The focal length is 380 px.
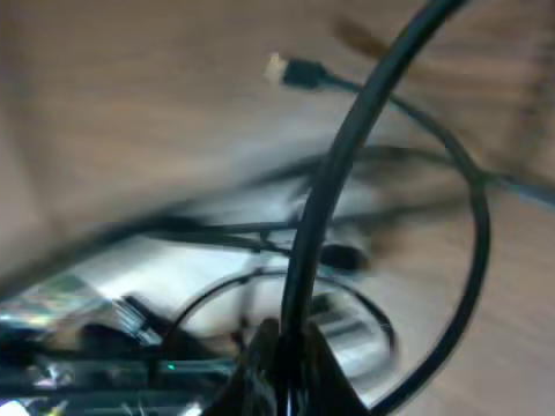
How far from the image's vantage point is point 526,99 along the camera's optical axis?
144mm

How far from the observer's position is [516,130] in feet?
0.49

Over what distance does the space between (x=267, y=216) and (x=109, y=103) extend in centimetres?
23.8

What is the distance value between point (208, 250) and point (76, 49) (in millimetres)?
262

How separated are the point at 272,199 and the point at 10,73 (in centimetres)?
58.0

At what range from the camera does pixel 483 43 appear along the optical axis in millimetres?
147

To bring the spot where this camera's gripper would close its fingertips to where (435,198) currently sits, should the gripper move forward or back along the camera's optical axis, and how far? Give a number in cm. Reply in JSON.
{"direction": "forward", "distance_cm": 9.2}

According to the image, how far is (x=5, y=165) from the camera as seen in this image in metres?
0.77

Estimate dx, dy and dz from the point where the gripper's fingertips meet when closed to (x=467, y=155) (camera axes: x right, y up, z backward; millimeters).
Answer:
(84, 59, -73)

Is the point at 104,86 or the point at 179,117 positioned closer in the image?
the point at 179,117

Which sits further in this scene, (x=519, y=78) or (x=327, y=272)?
(x=327, y=272)

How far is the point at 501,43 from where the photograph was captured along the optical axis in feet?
0.47

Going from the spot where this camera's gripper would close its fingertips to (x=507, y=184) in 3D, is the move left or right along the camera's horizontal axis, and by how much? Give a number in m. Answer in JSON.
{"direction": "right", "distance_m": 0.098}

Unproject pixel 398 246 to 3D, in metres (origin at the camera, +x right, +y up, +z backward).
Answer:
(0.070, -0.022, -0.214)

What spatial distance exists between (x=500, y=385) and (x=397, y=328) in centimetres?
6.3

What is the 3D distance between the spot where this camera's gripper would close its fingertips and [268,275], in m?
0.22

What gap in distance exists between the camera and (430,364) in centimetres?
23.1

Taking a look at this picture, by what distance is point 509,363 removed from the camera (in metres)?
0.19

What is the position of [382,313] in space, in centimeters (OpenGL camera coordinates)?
(6.9, -6.9, -24.4)

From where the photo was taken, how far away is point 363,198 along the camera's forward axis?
0.22 metres

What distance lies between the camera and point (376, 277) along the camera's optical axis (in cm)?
23.5

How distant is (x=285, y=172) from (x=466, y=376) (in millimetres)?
168

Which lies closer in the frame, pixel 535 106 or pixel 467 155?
pixel 535 106

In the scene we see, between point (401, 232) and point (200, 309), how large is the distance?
30.4cm

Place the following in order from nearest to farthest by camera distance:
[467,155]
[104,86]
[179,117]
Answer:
[467,155]
[179,117]
[104,86]

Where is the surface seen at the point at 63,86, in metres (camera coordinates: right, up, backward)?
(-0.268, 0.153, -0.478)

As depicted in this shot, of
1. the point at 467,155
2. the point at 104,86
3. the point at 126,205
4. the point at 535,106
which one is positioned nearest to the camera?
the point at 535,106
